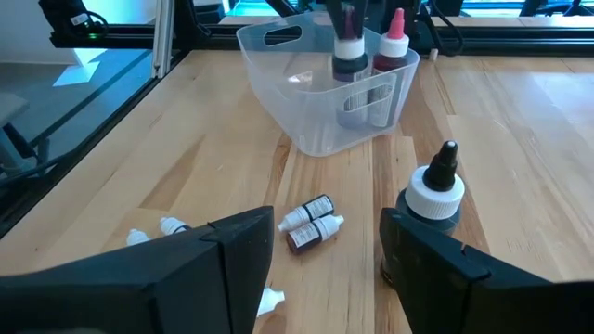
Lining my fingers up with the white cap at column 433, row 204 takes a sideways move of 5.6 cm right.
